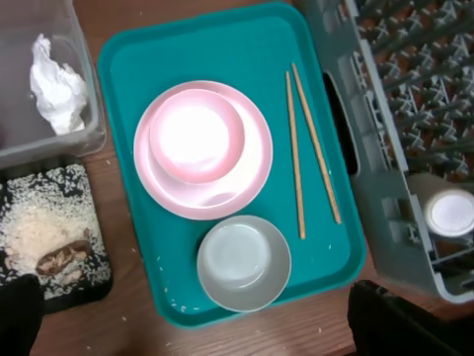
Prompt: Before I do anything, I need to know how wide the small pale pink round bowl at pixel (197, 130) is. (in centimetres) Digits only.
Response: 11.8

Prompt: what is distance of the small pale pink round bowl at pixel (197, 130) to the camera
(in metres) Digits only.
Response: 0.440

